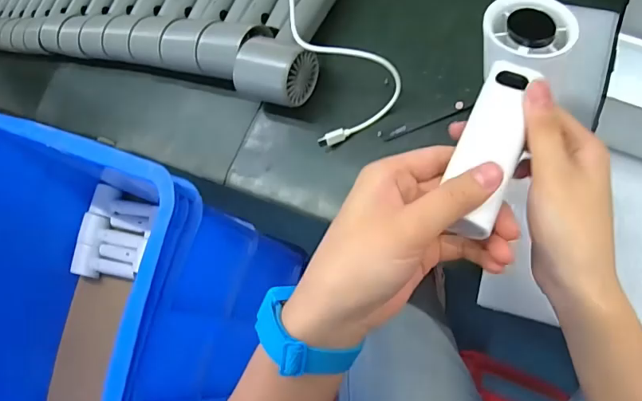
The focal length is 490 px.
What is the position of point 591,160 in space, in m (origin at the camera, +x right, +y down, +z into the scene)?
(0.143, -0.024, 0.234)

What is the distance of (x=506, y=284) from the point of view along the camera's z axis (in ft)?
1.078

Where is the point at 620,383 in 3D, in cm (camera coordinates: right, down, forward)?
(16.4, 10.0, 22.2)

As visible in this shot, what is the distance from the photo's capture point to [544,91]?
0.243 metres

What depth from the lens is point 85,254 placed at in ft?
2.681

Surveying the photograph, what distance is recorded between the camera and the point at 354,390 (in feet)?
1.713

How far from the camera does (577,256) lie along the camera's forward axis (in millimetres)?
224

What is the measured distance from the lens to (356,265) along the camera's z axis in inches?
8.71

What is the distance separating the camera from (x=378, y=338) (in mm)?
538

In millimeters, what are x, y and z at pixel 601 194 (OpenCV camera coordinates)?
(148, -6, 231)

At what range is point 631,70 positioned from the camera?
268 mm

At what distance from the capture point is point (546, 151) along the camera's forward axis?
0.773ft
